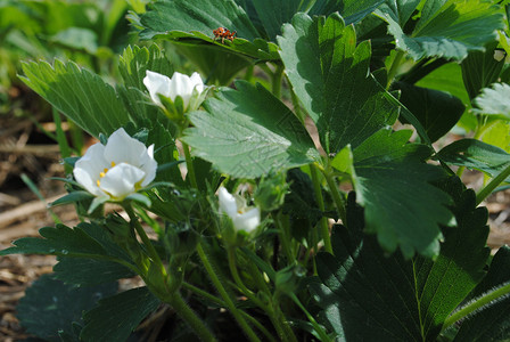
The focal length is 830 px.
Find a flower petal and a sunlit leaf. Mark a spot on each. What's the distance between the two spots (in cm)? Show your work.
Flower petal: pixel (91, 169), depth ≈ 26.5 cm
Sunlit leaf: pixel (249, 133), depth ≈ 27.2 cm
Gap across the image ≈ 5.2 cm
Depth gap = 27.2 − 26.5 = 0.7 cm
Total distance = √(gap across the image² + depth gap²) = √(5.2² + 0.7²) = 5.2 cm
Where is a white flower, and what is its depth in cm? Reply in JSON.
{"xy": [116, 167], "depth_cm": 24.8}
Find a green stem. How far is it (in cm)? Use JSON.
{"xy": [322, 209], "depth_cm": 30.5}
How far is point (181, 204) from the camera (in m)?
0.257
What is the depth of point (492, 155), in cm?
30.0
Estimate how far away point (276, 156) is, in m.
0.268
